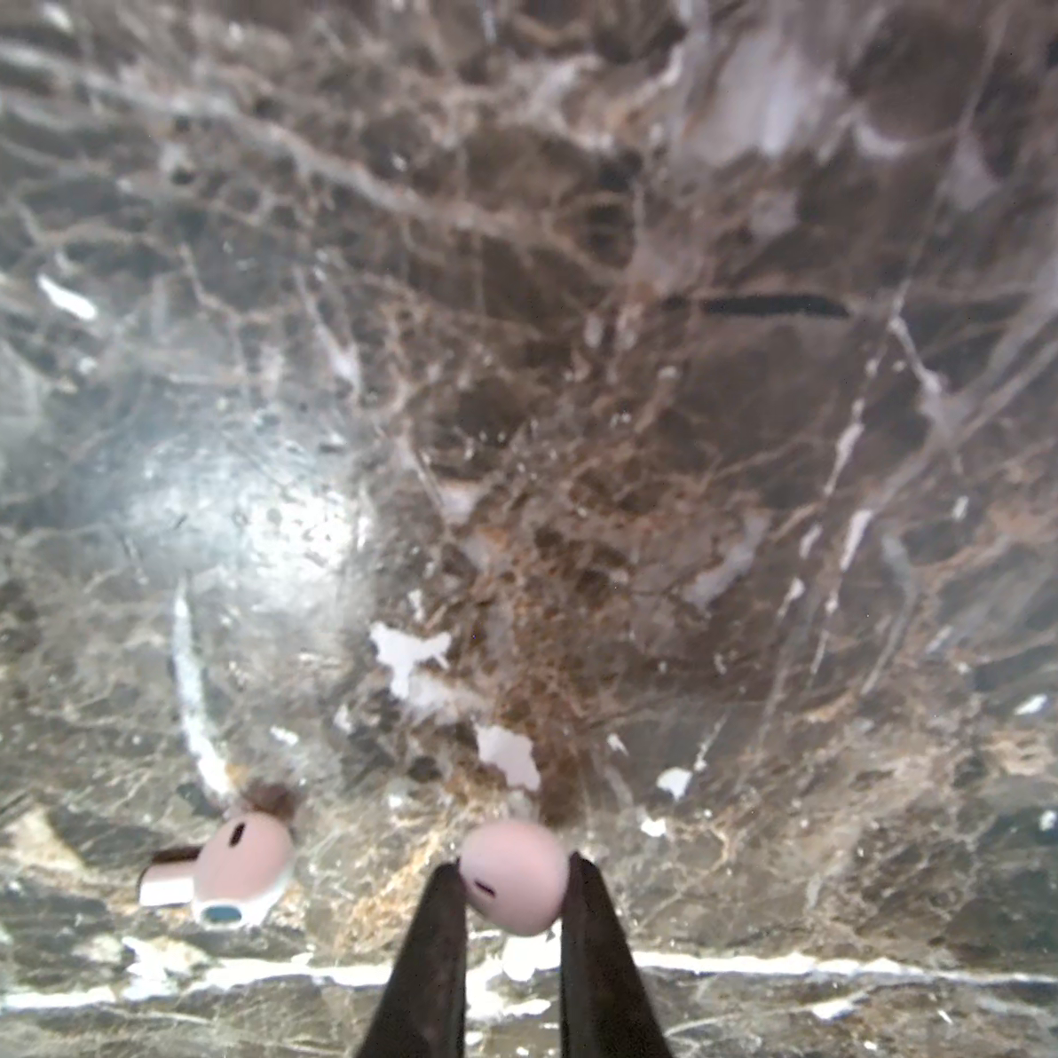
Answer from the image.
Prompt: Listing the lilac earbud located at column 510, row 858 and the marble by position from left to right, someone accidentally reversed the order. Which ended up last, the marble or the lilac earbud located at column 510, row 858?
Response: The lilac earbud

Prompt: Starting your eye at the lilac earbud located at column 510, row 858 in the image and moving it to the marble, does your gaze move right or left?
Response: Right

